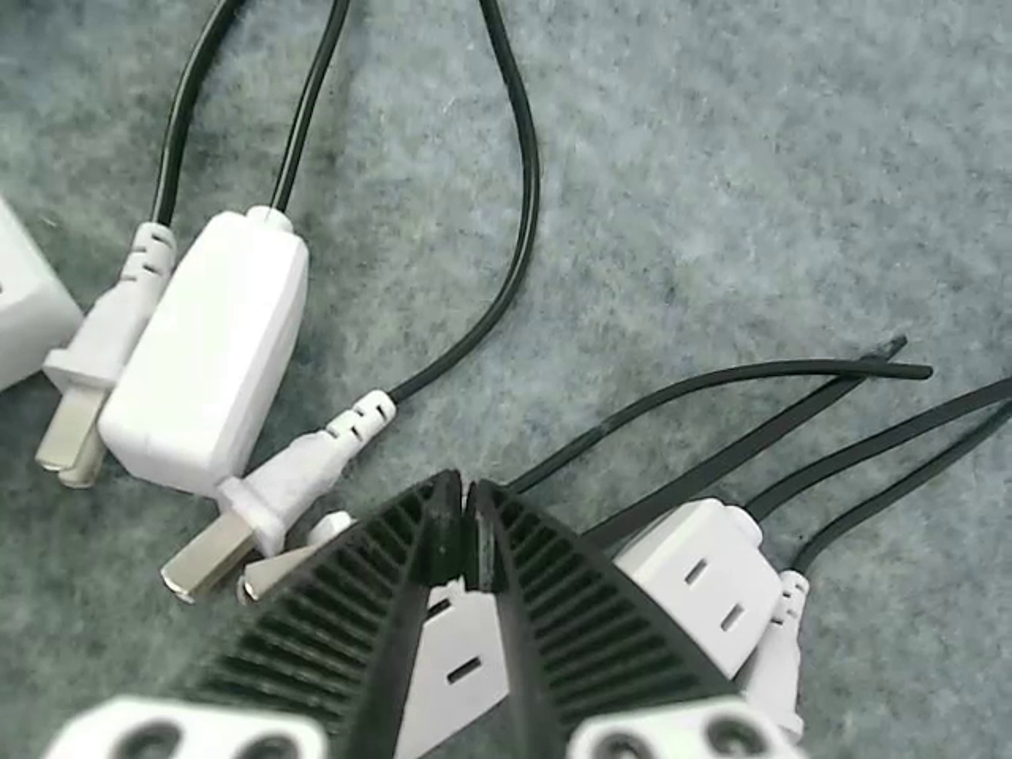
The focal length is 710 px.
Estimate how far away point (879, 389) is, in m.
0.198
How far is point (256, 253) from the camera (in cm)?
13.2
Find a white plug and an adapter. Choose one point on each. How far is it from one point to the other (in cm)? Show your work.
White plug: at (184, 415), depth ~ 12.1 cm
Adapter: at (40, 315), depth ~ 12.7 cm
Gap in the image plane ~ 3.3 cm
Depth gap = 12.7 - 12.1 = 0.6 cm
Total distance = sqrt(gap in the image plane**2 + depth gap**2) = sqrt(3.3**2 + 0.6**2) = 3.4 cm
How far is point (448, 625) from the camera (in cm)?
13.2
